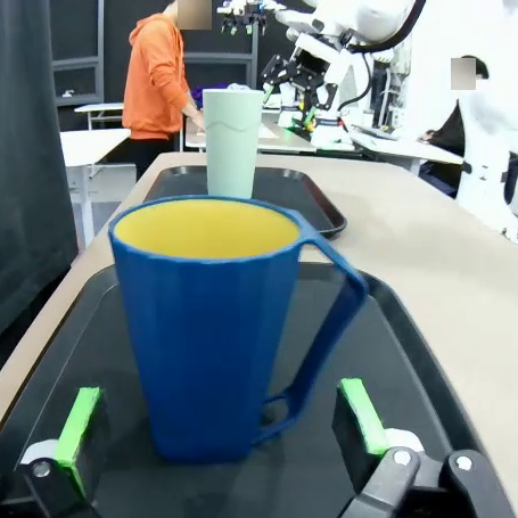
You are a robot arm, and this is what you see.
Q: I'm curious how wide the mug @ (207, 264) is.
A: 102 millimetres
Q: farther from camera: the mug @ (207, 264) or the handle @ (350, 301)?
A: the handle
